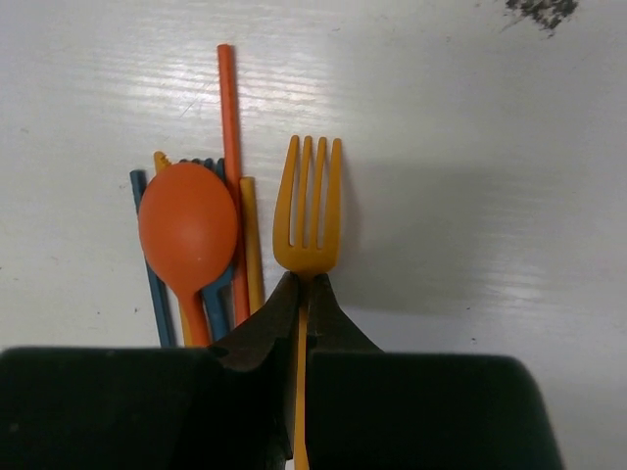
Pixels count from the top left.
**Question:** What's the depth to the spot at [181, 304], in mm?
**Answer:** about 142 millimeters

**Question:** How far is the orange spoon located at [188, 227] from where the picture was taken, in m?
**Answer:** about 0.131 meters

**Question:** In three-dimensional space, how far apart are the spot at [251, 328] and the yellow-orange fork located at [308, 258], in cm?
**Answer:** about 5.1 centimeters

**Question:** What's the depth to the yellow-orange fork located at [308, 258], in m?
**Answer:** about 0.137 meters

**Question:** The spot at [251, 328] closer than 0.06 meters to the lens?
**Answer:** no

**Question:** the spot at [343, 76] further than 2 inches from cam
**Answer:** yes

